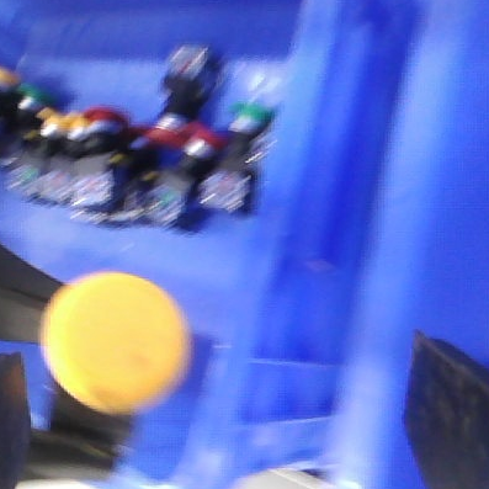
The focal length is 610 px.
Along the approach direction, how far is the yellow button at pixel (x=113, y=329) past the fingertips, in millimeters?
About 48mm

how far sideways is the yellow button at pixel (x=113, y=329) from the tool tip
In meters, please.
Left 0.028m

